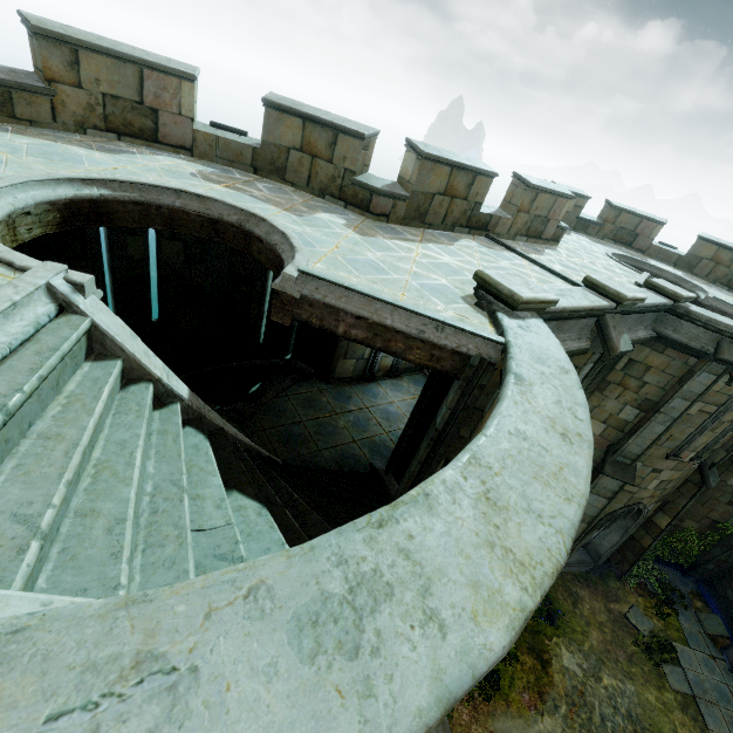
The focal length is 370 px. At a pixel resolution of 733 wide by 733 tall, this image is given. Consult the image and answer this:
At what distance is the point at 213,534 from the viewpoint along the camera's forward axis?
10.1ft

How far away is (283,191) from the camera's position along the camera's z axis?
7.71 meters

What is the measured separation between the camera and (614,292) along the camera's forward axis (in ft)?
23.7

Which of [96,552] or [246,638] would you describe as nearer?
[246,638]

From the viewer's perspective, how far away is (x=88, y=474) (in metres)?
2.61

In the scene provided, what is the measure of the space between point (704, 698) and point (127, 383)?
61.9 feet

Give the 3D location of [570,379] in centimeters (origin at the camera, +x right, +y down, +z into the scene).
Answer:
(220, 14, 404)

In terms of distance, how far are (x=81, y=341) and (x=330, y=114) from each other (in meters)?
7.00

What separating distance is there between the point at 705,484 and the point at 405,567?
15.7 metres

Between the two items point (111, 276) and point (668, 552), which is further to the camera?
point (668, 552)

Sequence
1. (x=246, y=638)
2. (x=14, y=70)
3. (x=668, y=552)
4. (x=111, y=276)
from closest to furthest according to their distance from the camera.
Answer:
(x=246, y=638) → (x=14, y=70) → (x=111, y=276) → (x=668, y=552)

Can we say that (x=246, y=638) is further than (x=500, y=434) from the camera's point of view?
No

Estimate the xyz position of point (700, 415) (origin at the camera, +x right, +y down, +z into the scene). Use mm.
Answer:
(9472, 1373, 10674)

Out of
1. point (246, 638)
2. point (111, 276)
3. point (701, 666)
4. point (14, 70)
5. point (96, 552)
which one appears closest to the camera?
point (246, 638)

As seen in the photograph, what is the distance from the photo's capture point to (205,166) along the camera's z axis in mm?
7530

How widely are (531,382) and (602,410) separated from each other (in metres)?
9.46

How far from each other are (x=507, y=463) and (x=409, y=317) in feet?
7.52

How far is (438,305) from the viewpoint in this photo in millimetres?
5067

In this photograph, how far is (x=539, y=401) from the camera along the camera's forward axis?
11.4 feet

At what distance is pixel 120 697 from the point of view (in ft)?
3.93

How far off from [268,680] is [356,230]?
666 cm

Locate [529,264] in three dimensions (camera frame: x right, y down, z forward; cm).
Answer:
(379, -238, 873)

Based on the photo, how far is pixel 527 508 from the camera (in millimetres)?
2359
